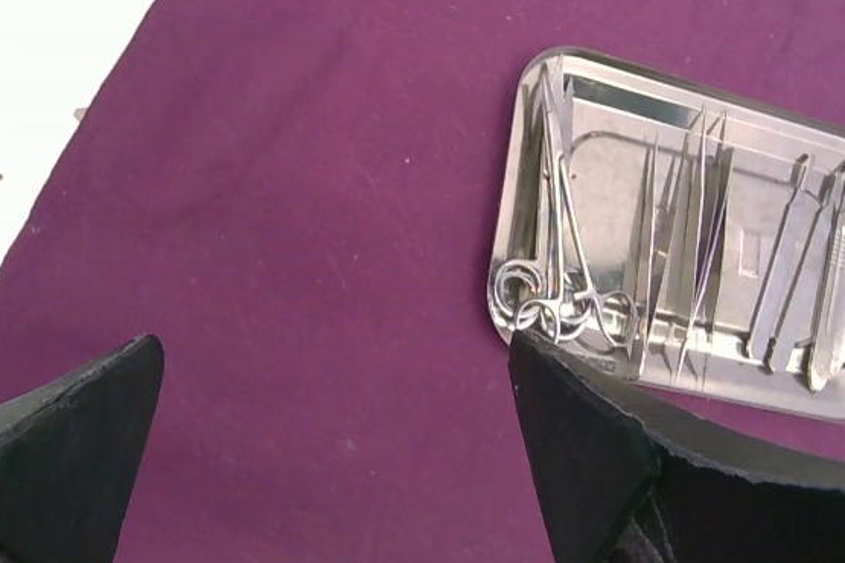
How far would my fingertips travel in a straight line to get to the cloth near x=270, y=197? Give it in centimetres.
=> 14.0cm
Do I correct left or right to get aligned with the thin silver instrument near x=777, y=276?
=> right
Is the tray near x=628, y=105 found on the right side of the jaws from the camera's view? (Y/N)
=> Y
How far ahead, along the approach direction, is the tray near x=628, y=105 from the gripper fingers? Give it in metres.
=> 0.189m
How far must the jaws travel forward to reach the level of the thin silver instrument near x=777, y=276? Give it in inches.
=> 4.8in
